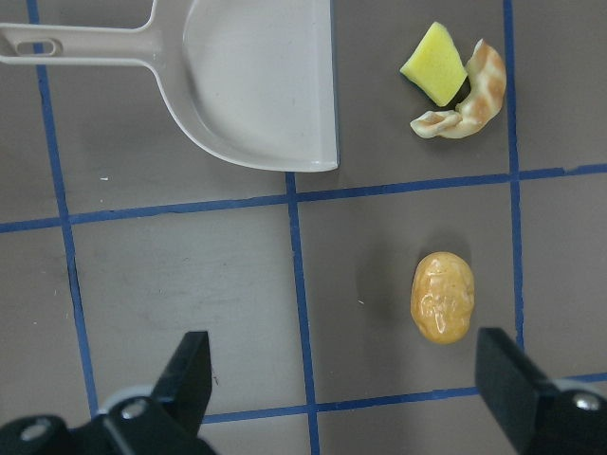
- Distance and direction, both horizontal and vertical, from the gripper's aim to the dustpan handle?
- 0.228 m left, 0.145 m up
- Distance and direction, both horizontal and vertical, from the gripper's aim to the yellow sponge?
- 0.102 m right, 0.132 m up
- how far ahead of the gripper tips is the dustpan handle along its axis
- 0.245 m
